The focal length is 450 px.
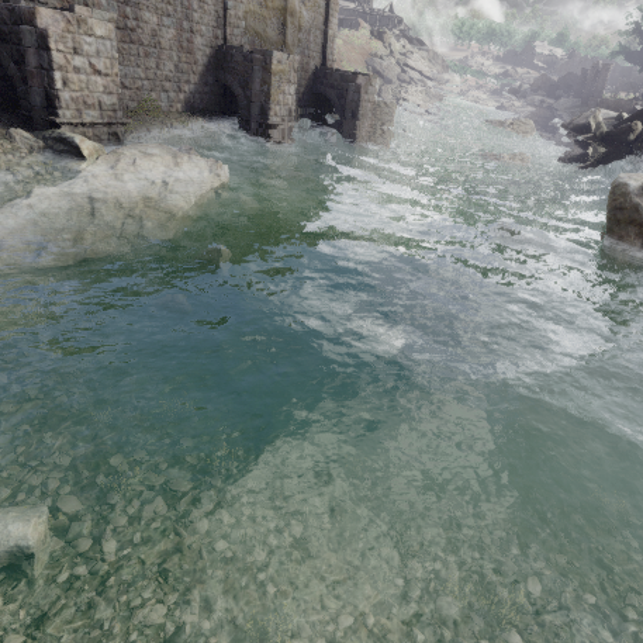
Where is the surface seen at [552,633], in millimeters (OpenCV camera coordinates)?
(2394, 3204, 4626)

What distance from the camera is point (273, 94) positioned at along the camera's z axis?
67.7 feet

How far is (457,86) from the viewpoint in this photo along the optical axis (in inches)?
2758

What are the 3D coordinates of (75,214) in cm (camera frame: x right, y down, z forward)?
(-535, -239, 1031)

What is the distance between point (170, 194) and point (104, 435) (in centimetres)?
713

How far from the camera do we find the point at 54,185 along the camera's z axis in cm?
1104

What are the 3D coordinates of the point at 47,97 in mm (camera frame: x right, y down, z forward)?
(-7836, -6496, 13411)

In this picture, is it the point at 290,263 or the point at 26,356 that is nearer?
the point at 26,356

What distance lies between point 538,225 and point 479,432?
530 inches

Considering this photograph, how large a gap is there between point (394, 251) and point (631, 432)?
797cm

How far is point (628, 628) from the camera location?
4.68 m

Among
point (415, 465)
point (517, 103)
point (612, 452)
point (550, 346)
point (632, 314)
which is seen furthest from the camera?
point (517, 103)

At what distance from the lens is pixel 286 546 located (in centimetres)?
528

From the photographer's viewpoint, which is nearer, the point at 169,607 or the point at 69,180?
the point at 169,607

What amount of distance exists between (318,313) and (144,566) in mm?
5812

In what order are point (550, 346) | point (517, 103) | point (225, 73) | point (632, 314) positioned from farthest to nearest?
point (517, 103) → point (225, 73) → point (632, 314) → point (550, 346)

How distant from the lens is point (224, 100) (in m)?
22.6

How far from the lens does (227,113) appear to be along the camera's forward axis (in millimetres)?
22728

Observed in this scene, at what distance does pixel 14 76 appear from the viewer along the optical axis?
44.8ft

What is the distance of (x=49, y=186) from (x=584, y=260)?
13541mm

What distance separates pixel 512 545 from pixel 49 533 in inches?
203

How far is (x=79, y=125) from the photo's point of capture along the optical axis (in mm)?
13999

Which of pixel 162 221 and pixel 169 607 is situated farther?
pixel 162 221
